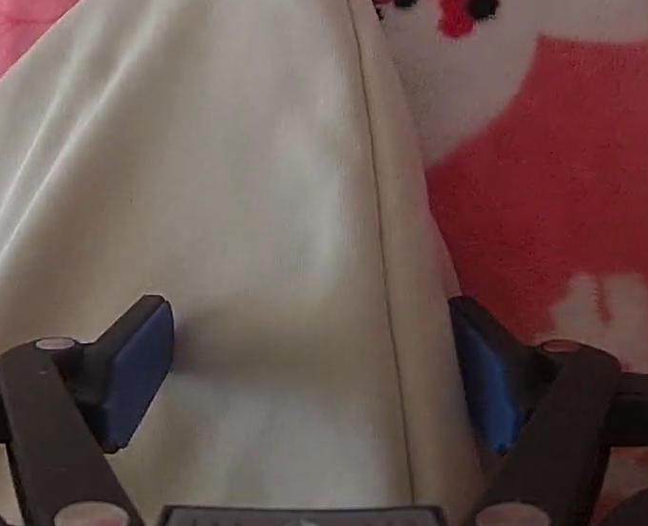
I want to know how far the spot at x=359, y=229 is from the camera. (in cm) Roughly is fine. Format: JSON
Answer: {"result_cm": 12}
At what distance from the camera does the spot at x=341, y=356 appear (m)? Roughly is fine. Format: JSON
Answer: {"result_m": 0.12}
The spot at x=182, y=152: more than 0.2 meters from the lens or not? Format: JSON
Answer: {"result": false}
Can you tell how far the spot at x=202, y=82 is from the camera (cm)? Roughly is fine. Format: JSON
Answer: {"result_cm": 15}
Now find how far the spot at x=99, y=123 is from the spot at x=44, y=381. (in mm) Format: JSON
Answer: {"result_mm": 85}
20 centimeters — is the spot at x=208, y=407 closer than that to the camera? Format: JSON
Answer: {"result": true}
